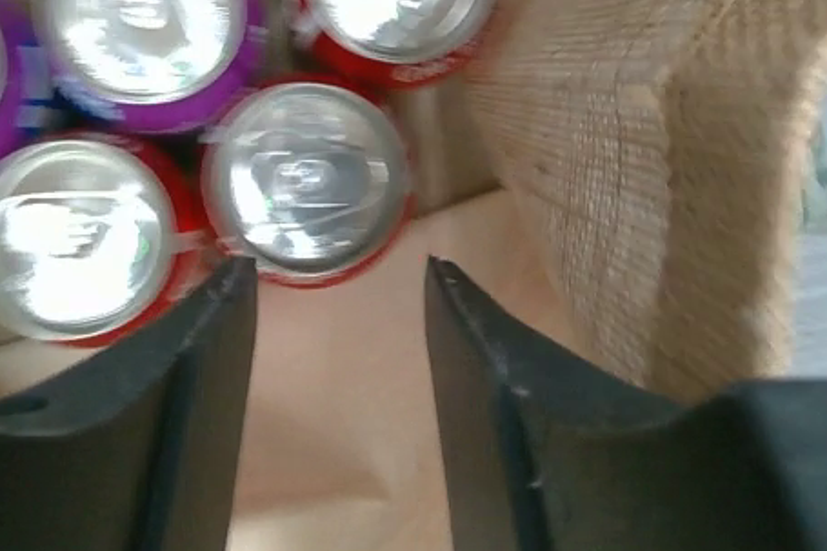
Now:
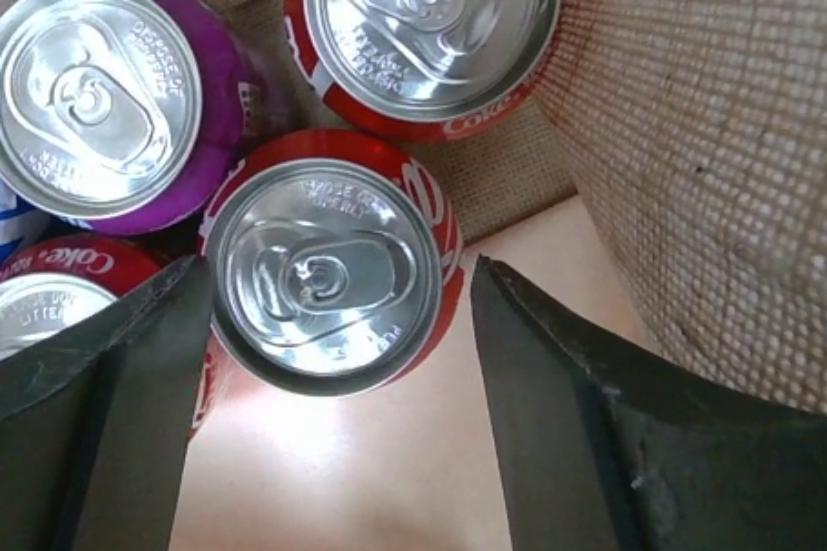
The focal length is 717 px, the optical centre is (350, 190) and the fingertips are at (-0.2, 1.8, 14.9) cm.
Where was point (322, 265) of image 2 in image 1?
[311, 168]
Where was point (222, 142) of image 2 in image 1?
[240, 65]
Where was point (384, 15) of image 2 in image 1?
out of view
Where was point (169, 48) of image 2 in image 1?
out of view
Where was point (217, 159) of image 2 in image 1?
[234, 77]
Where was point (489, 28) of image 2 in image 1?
[442, 2]
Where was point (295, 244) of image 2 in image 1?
[293, 148]
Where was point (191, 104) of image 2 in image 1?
[233, 29]
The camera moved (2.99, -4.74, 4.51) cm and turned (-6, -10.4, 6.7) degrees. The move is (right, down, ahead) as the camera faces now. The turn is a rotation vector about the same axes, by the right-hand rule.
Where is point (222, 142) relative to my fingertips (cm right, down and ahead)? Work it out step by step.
Match in image 1: (240, 65)
Lens distortion: small
With the camera's turn undone = (240, 65) rotated by (6, 10.4, -6.7) degrees = (351, -6)
Parallax in y = -6 − 142 = -148 px
Pixels from centre = -6 − 190 = -196 px
Depth = (focal length × move down − pixels from centre × move ahead) ÷ parallax = (717 × (-4.74) − (-196) × 4.51) ÷ (-148) = (-3398.58 − (-883.96)) ÷ (-148) = -2514.62 ÷ (-148) = 17.0 cm
Right of the camera = (x − centre x) × depth ÷ focal length = (222 − 350) × 17.0 ÷ 717 = -3.0 cm
Down from the camera = (y − centre y) × depth ÷ focal length = (142 − 190) × 17.0 ÷ 717 = -1.1 cm
Offset = (right, down, depth) − fingertips = (-3.0, -1.1, 17.0) − (-0.2, 1.8, 14.9) = (-2.8, -2.9, 2.1) cm
Between the fingers? no
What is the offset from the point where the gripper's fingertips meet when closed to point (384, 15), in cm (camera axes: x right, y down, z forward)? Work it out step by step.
Match in image 1: out of view, so can't triangulate
Estimated depth ≈ 15.7 cm
Right of the camera = (x − centre x) × depth ÷ focal length = (384 − 350) × 15.7 ÷ 717 = 0.7 cm
Down from the camera = (y − centre y) × depth ÷ focal length = (15 − 190) × 15.7 ÷ 717 = -3.8 cm
Offset = (right, down, depth) − fingertips = (0.7, -3.8, 15.7) − (-0.2, 1.8, 14.9) = (0.9, -5.6, 0.8) cm
Between the fingers? no
